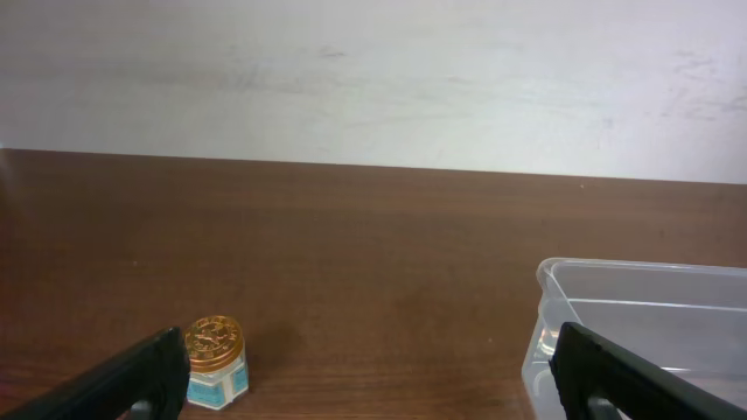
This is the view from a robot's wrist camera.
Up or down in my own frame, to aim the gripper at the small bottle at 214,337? It's down in the gripper's frame.
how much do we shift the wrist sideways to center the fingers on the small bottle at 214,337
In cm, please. Around 10.1 centimetres to the left.
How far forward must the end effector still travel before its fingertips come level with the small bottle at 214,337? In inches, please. Roughly 4.3 inches.
